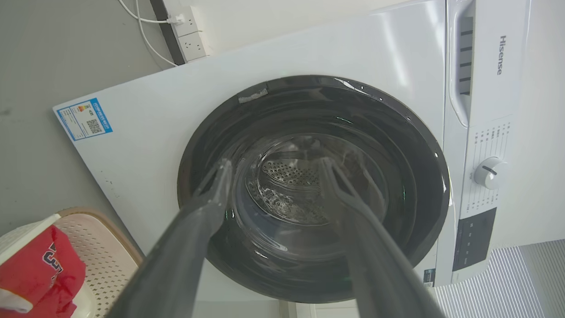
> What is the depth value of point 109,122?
18.1 in
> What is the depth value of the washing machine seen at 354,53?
13.6 in
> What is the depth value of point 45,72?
18.1 in
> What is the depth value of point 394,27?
12.8 in
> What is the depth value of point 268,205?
20.8 in
